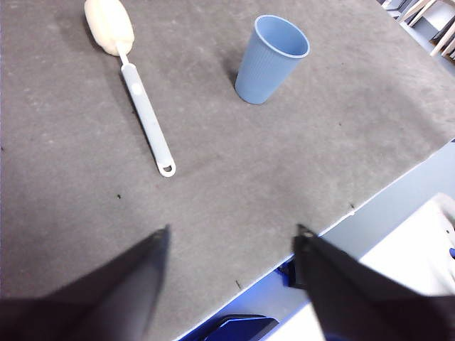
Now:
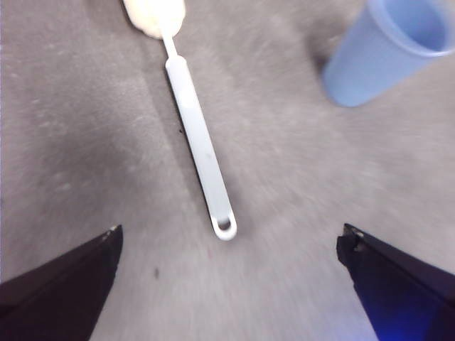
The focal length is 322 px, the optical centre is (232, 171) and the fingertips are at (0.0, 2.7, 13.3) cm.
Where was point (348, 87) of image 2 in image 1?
[250, 87]
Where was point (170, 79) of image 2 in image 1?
[124, 77]
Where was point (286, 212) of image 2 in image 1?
[212, 164]
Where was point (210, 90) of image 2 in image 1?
[153, 89]
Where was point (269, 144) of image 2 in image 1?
[198, 123]
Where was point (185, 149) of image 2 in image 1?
[136, 123]
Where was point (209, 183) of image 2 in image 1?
[155, 141]
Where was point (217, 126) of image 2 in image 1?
[159, 111]
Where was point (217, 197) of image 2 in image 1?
[162, 150]
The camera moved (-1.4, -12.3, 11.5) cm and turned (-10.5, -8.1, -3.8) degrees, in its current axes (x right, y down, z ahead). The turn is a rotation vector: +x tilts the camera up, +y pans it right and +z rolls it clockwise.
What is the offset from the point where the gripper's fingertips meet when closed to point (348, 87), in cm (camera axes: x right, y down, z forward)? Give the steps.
Same point in image 1: (250, 87)
Lens distortion: small
With the camera's turn undone = (250, 87) rotated by (10.5, 8.1, 3.8) degrees = (307, 21)
Parallax in y = 21 - 87 = -66 px
Pixels from centre = 21 - 171 = -150 px
Depth = (focal length * move down - pixels from centre * move ahead) / parallax = (322 * (-12.3) - (-150) * 11.5) / (-66) = (-3960.6 - (-1725)) / (-66) = -2235.6 / (-66) = 33.9 cm
Right of the camera ≈ 12.0 cm
Down from the camera ≈ -8.7 cm
Offset = (right, down, depth) - fingertips = (12.0, -8.7, 33.9) - (0.0, 2.7, 13.3) = (12.0, -11.4, 20.6) cm
Would closing now pinch that exact spot? no
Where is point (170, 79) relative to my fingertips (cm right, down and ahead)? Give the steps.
Same point in image 1: (124, 77)
Lens distortion: small
With the camera's turn undone = (124, 77) rotated by (10.5, 8.1, 3.8) degrees = (175, 7)
Parallax in y = 7 - 79 = -72 px
Pixels from centre = 7 - 171 = -164 px
Depth = (focal length * move down - pixels from centre * move ahead) / parallax = (322 * (-12.3) - (-164) * 11.5) / (-72) = (-3960.6 - (-1886)) / (-72) = -2074.6 / (-72) = 28.8 cm
Right of the camera = (x - centre x) * depth / focal length = (170 - 232) * 28.8 / 322 = -5.5 cm
Down from the camera = (y - centre y) * depth / focal length = (79 - 171) * 28.8 / 322 = -8.2 cm
Offset = (right, down, depth) - fingertips = (-5.5, -8.2, 28.8) - (0.0, 2.7, 13.3) = (-5.5, -10.9, 15.5) cm
Would closing now pinch that exact spot? no
